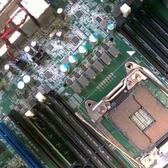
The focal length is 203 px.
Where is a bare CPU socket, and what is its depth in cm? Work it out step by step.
Pixel: (143, 117)
Opposite edges: (122, 97), (162, 140)
Apparent size = √((162 − 122)² + (140 − 97)²) = 59 px
Physical size ≈ 5.8 cm
Distance from the camera = focal length × physical size ÷ apparent size = 203 × 5.8 ÷ 59 = 20.0 cm
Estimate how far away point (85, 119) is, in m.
0.212
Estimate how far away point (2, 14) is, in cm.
18.6
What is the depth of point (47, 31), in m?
0.215
